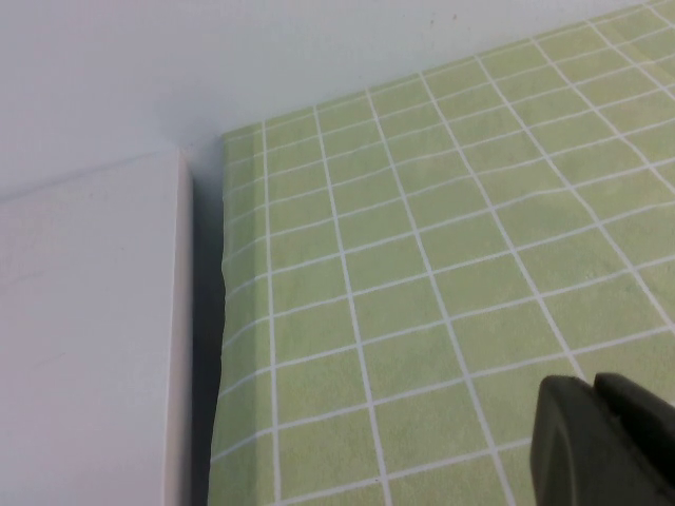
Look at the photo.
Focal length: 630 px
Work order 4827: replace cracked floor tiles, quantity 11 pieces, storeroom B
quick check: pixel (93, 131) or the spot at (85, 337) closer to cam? the spot at (85, 337)
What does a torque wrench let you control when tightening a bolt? How much turning force is applied
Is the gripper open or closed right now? The gripper looks closed, with its dark fingers close together at the lower right.
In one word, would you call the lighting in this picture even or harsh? Even
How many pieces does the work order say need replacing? The work order lists 11 pieces.
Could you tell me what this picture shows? It shows a green tiled surface with pale grid lines, whitish surfaces on the left and along the top, and dark gripper fingers in the lower right corner.
